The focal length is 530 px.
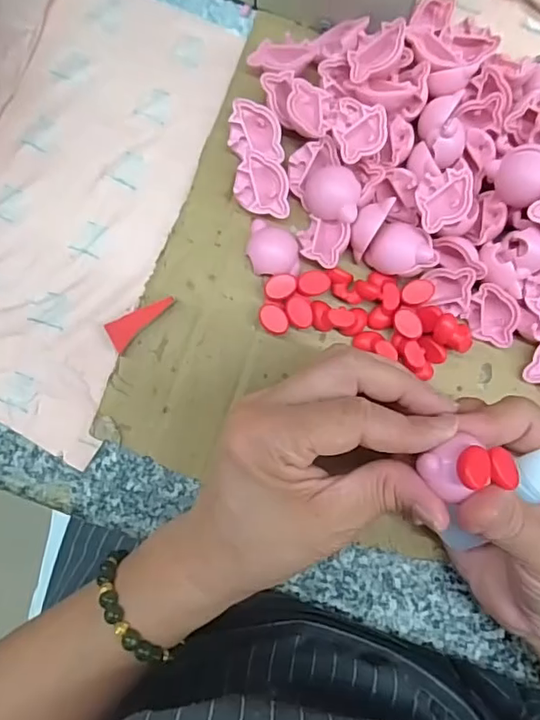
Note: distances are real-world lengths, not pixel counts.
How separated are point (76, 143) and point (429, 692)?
1.269ft

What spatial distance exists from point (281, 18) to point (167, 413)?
9.43 inches

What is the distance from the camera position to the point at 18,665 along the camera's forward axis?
0.243m

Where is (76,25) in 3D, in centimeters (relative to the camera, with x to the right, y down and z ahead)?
(-11.1, -19.3, 30.7)

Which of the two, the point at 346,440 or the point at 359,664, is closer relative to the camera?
the point at 346,440

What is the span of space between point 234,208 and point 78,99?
4.40 inches

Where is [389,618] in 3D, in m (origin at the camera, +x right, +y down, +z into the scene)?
(0.063, 0.136, 0.280)

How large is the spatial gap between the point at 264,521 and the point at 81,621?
102 millimetres

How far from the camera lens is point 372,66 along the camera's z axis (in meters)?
0.283

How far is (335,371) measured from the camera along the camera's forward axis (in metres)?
0.221

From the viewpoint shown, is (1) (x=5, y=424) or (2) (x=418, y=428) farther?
(1) (x=5, y=424)

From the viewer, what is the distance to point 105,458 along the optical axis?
0.280 meters

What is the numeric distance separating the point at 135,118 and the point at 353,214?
13.9 centimetres

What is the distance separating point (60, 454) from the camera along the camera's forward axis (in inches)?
10.82

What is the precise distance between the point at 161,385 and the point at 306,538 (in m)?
0.118

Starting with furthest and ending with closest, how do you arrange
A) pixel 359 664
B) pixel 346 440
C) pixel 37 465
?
pixel 359 664 → pixel 37 465 → pixel 346 440

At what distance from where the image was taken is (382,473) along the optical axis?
217 mm

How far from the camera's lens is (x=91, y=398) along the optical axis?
0.281 meters

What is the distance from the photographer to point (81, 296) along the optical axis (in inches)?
11.36

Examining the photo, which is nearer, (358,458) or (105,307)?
(358,458)

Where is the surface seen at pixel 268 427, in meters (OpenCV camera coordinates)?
(0.000, 0.026, 0.203)

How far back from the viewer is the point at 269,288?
28.0 centimetres

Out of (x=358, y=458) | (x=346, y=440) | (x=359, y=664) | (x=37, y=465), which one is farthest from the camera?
(x=359, y=664)
